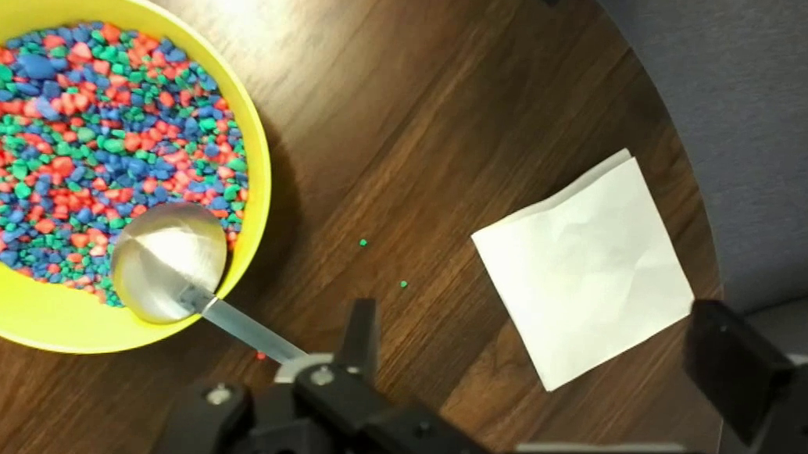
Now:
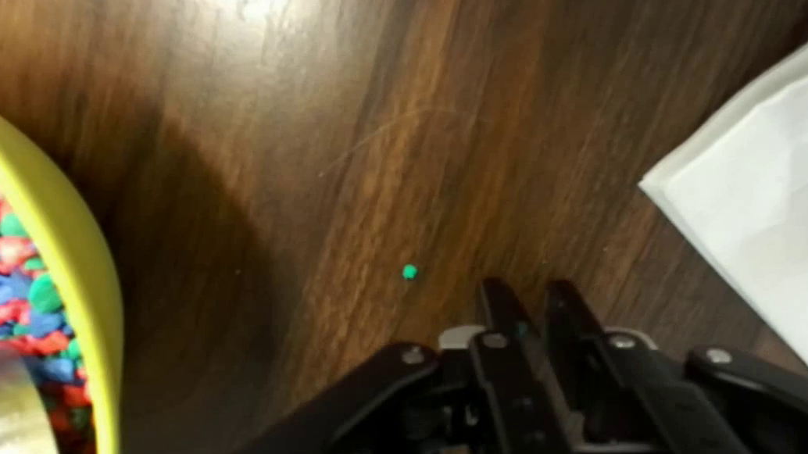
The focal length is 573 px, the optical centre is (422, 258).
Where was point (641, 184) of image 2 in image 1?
[472, 236]
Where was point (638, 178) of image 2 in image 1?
[471, 233]
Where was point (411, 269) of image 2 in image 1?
[364, 241]
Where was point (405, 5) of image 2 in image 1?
[397, 132]
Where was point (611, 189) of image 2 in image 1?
[459, 234]
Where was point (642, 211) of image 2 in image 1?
[470, 248]
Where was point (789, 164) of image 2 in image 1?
[531, 246]
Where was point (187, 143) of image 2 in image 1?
[286, 154]
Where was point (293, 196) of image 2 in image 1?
[323, 192]
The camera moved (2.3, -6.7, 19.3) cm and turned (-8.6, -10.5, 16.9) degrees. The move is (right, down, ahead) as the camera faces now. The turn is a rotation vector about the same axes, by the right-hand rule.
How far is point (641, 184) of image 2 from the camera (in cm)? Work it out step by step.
Same point in image 1: (472, 236)
Lens distortion: small
Without the rotation = (472, 236) rotated by (8.6, 10.5, -16.9) degrees = (559, 117)
Disparity in x = 559 − 641 = -82 px
Pixels from centre = 559 − 422 = 137 px
Depth = (focal length × move right − pixels from centre × move ahead) / disparity = (573 × 2.3 − 137 × 19.3) / (-82) = (1317.9 − 2644.1) / (-82) = -1326.2 / (-82) = 16.2 cm
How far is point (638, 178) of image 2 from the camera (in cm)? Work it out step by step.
Same point in image 1: (471, 233)
Lens distortion: small
Without the rotation = (471, 233) rotated by (8.6, 10.5, -16.9) degrees = (557, 114)
Disparity in x = 557 − 638 = -81 px
Pixels from centre = 557 − 422 = 135 px
Depth = (focal length × move right − pixels from centre × move ahead) / disparity = (573 × 2.3 − 135 × 19.3) / (-81) = (1317.9 − 2605.5) / (-81) = -1287.6 / (-81) = 15.9 cm
